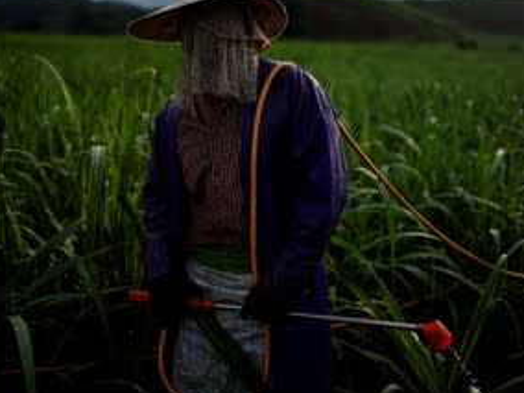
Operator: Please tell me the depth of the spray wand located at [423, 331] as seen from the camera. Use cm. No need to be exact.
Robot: 157 cm.
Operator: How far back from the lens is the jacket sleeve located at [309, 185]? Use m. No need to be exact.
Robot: That's 1.68 m.
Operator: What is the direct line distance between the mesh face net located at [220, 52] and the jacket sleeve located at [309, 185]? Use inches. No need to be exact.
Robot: About 16 in.
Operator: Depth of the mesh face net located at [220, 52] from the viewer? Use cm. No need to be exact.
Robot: About 169 cm from the camera.
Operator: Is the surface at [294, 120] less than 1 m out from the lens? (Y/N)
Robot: N
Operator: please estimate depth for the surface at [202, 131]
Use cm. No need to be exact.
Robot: About 181 cm from the camera.
